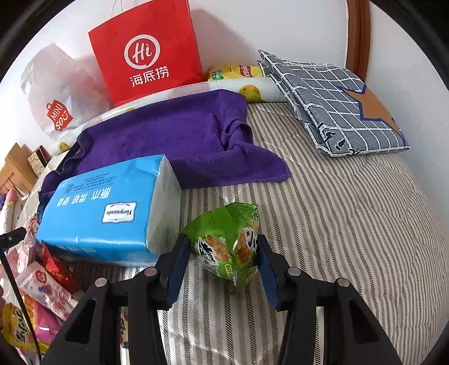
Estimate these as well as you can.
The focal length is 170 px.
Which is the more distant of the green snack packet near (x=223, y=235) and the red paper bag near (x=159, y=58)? The red paper bag is more distant.
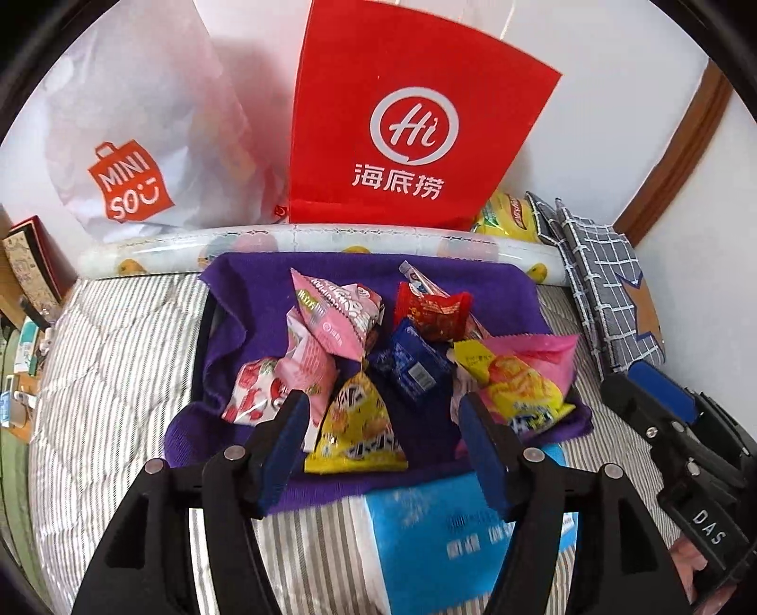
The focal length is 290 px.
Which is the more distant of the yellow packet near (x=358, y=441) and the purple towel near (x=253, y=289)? The purple towel is more distant.
